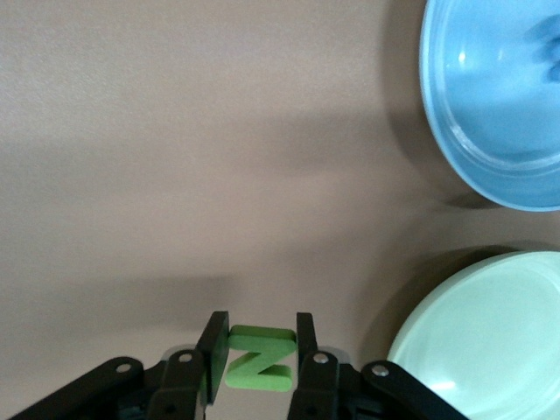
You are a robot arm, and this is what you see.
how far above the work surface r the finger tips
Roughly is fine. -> I'd estimate 2 in.
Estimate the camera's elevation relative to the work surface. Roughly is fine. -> The camera is at 8 in.
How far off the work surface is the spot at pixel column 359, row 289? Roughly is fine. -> Its height is 0 in.
